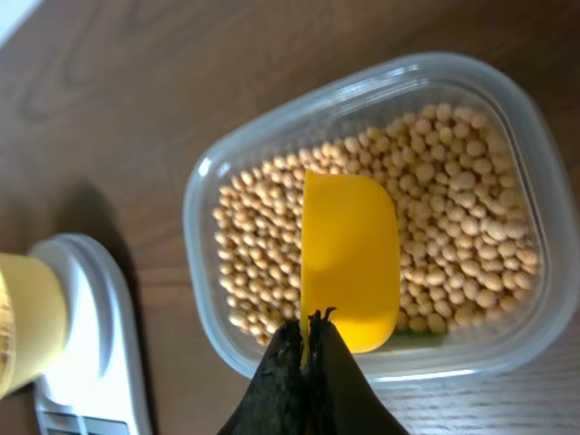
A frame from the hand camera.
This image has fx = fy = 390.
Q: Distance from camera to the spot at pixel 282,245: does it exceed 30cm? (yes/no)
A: No.
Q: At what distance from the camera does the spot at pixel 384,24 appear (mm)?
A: 220mm.
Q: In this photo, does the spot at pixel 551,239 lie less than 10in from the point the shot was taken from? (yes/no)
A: Yes.
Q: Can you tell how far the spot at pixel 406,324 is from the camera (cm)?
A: 16cm.
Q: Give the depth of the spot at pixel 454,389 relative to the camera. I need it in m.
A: 0.20m.
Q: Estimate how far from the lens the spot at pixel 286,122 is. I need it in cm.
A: 18cm.
